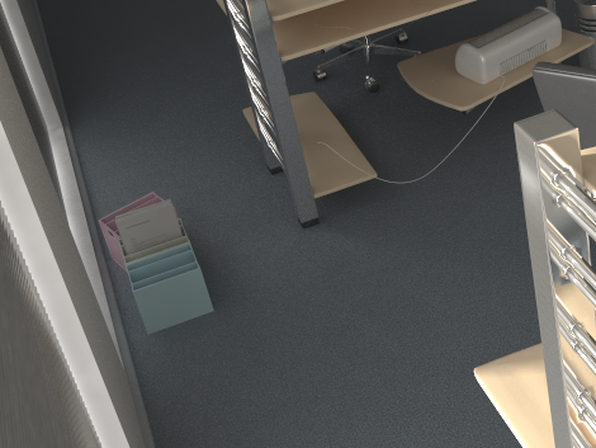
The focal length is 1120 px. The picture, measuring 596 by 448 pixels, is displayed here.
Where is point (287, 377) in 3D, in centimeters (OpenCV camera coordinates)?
(-3, 50, 372)

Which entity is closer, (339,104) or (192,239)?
(192,239)

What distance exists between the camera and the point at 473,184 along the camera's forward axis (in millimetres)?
4416

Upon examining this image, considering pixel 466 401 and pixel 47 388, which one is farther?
pixel 466 401

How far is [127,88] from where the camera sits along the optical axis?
5827 millimetres

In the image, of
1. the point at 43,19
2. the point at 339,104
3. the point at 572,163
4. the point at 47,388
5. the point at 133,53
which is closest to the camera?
the point at 572,163

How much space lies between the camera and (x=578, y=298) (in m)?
1.81

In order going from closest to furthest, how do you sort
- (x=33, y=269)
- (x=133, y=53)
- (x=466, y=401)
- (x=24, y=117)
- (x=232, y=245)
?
(x=33, y=269) → (x=24, y=117) → (x=466, y=401) → (x=232, y=245) → (x=133, y=53)

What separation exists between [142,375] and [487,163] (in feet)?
5.33

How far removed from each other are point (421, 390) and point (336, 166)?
4.01ft

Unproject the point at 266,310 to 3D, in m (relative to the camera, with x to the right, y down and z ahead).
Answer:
(-0.11, 0.30, 4.04)

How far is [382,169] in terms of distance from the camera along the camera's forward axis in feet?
15.3

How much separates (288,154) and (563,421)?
7.86 feet

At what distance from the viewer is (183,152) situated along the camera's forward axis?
16.8ft

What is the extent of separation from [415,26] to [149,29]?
1608 mm

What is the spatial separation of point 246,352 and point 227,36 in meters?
2.69

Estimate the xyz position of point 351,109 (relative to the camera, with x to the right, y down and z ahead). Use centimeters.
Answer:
(25, -52, 513)

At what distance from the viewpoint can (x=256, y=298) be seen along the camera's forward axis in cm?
411

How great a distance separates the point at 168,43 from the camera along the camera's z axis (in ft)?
20.3

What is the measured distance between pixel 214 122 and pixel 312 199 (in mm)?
1122

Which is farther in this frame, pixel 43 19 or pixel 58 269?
pixel 43 19

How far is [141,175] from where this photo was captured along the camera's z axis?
198 inches

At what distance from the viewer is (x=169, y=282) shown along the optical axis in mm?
3990
